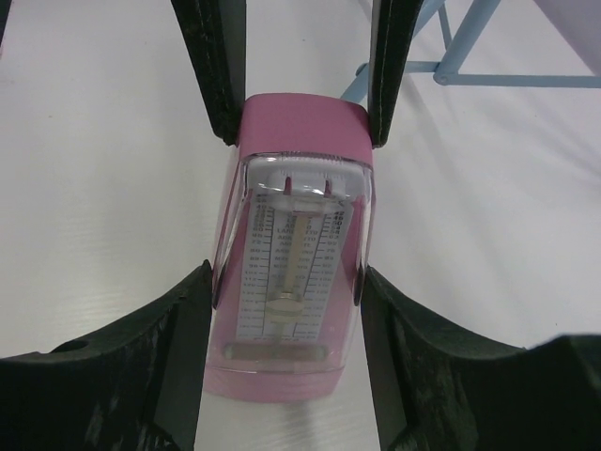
pixel (549,175) depth (from camera) - 386 mm
depth at pixel (267,349) - 148 mm
pixel (501,134) depth estimate - 405 mm
pixel (201,219) camera range - 304 mm
distance pixel (425,227) to pixel (189,172) - 216 mm
